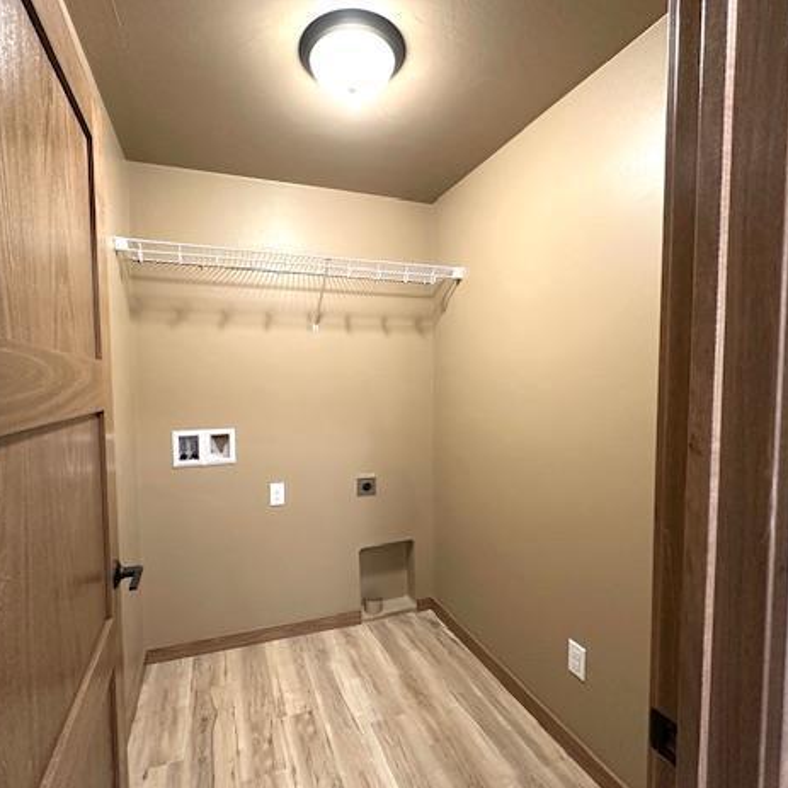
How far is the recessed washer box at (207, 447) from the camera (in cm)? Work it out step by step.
Edge pixels: (171, 449), (236, 446)
True span ~ 32.0 cm
Apparent span = sqrt((236 - 171)**2 + (449 - 446)**2) = 65 px
Focal length ~ 440 px
Distance = focal length * true span / apparent span = 440 * 32.0 / 65 = 216.6 cm
